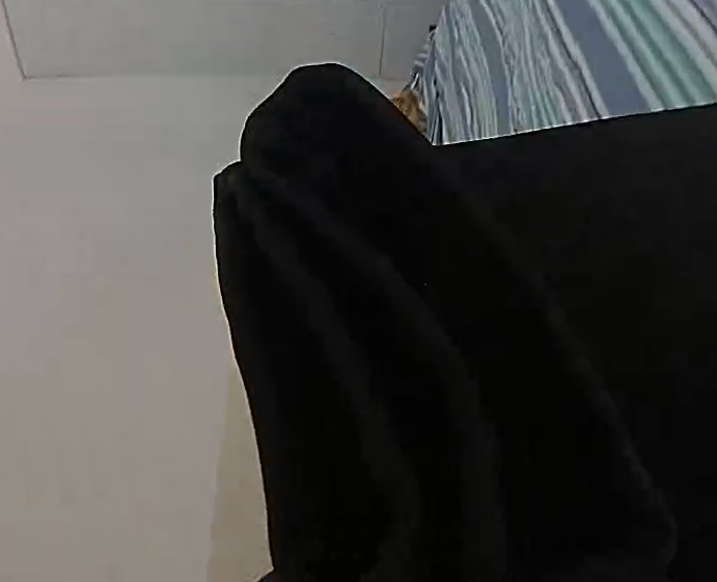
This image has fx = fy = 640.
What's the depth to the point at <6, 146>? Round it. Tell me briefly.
About 8 ft.
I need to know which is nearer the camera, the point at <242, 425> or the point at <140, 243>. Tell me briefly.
The point at <242, 425> is nearer.
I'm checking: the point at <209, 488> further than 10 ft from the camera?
nope
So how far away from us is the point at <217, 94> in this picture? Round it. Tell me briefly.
9 ft or so.
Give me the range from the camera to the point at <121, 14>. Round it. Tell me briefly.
Approximately 8 ft.
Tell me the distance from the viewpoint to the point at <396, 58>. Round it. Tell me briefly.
Close to 9 ft.
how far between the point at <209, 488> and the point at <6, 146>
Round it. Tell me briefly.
Best guess: 6 ft.
